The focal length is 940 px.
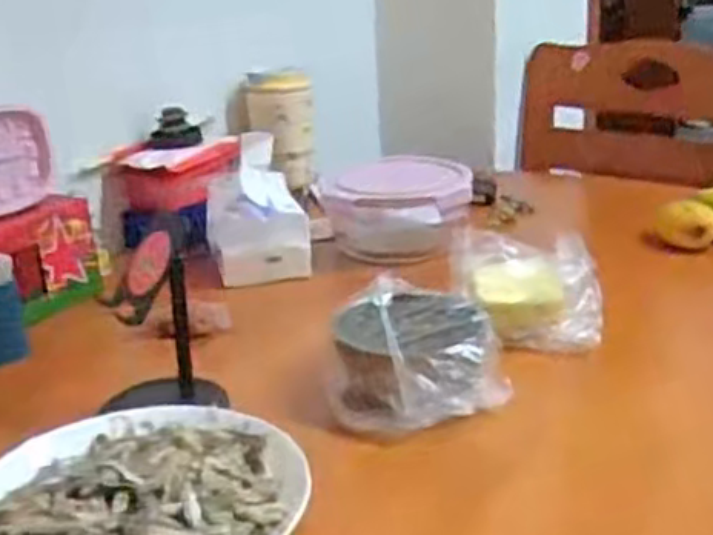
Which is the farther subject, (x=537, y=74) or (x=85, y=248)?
(x=537, y=74)

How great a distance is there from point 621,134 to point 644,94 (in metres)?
0.082

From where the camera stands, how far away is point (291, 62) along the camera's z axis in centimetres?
140.9

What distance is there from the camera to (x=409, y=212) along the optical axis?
1001 mm

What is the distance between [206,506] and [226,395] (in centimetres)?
17.9

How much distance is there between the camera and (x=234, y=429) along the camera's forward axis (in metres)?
0.637

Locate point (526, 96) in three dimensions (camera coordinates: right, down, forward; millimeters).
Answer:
(306, -308, 1686)

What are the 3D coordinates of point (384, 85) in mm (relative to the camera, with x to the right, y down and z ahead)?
(48, -307, 1583)

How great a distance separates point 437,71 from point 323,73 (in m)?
0.213

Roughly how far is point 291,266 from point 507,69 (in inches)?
32.43

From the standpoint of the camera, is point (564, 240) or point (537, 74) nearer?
point (564, 240)

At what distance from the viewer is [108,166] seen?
1.101 m

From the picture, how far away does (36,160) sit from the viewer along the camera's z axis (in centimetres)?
93.8

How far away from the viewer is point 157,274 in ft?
2.235

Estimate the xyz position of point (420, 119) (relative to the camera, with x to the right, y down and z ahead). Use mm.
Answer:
(107, -248, 1568)

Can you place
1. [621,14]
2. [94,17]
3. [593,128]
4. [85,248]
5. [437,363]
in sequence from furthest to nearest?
[621,14] > [593,128] > [94,17] > [85,248] > [437,363]

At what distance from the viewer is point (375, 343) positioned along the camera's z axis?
68.7 centimetres

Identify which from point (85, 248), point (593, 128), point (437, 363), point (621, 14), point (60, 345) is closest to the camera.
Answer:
point (437, 363)

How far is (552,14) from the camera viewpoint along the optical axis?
1876 millimetres

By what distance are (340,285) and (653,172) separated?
907 mm

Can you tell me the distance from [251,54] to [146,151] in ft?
1.110

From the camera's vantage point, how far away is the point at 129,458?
601 mm

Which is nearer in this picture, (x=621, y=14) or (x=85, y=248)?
(x=85, y=248)
